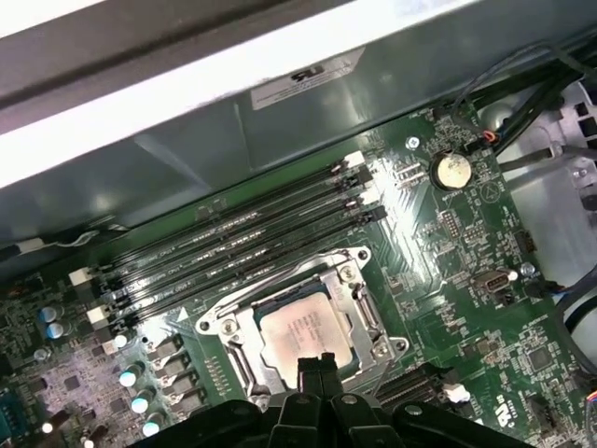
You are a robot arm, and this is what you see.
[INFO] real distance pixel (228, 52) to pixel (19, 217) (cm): 10.2
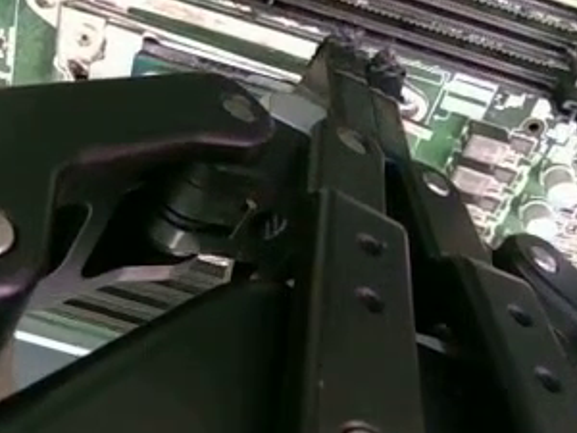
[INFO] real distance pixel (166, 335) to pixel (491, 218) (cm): 15.2
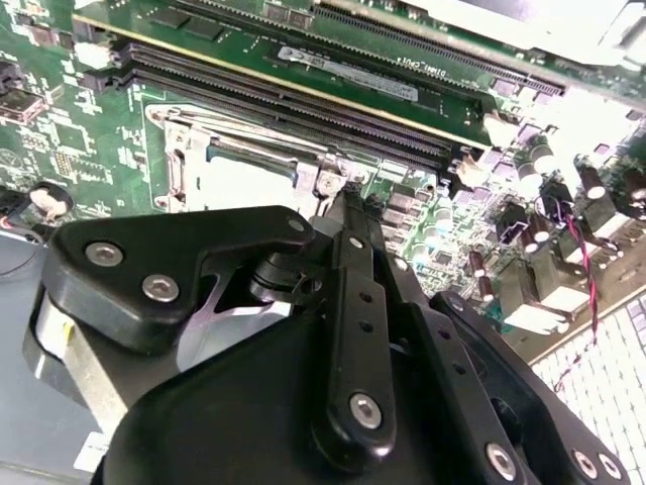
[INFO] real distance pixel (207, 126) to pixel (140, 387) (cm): 13.0
